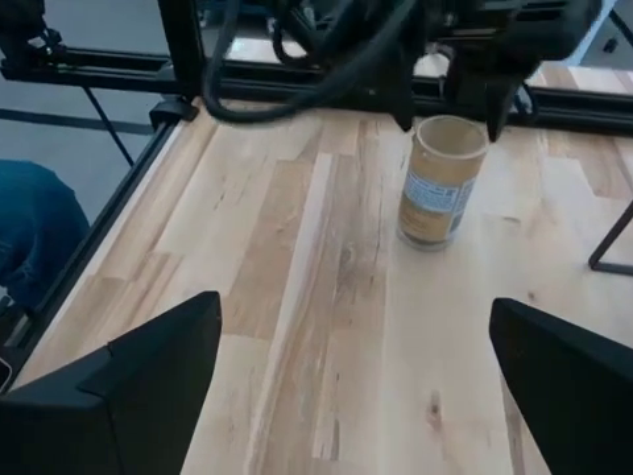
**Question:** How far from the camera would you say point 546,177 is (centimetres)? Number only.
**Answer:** 48.5

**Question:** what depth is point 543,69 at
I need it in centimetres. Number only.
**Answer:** 65.9

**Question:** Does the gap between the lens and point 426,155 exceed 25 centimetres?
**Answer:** Yes

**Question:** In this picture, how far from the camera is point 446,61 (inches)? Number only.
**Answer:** 26.0

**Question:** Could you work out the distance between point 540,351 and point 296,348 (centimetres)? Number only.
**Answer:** 26.8

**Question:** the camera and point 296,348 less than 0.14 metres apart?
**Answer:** No

